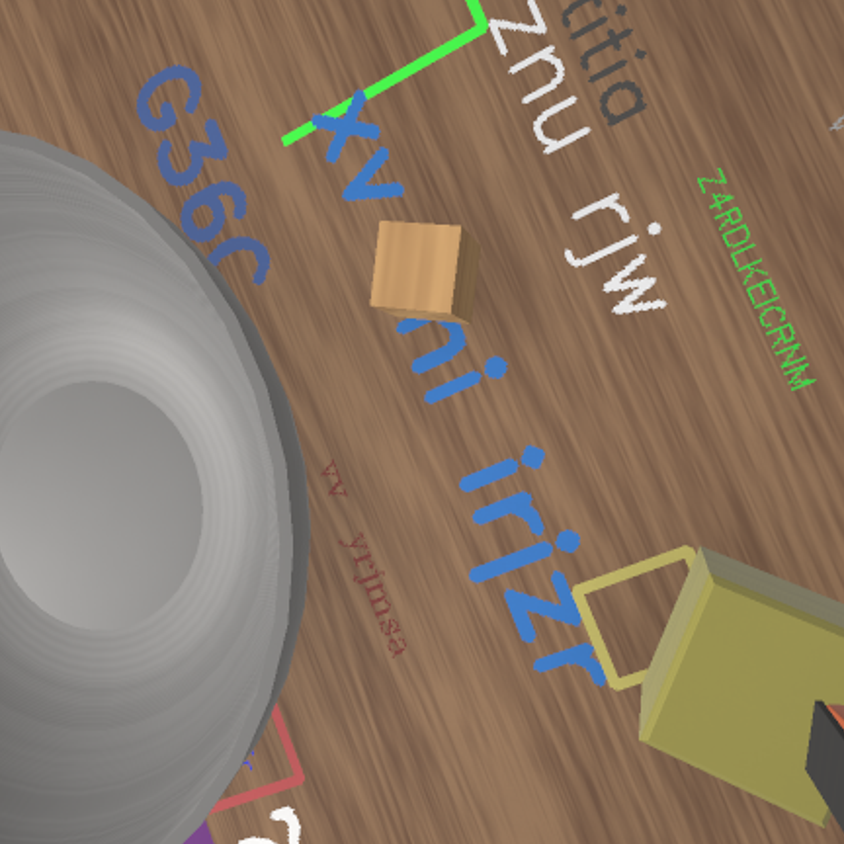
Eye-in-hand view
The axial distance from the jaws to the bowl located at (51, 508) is 13.2 centimetres.
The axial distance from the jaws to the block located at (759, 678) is 5.1 centimetres.
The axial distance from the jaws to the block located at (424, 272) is 10.4 centimetres.
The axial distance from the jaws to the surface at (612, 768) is 8.5 centimetres.
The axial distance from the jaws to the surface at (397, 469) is 11.5 centimetres.
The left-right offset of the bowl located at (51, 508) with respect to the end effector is 11.9 centimetres left.
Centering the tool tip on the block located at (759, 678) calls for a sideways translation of 6.6 centimetres right.
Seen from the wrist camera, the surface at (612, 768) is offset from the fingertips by 4.5 centimetres right.
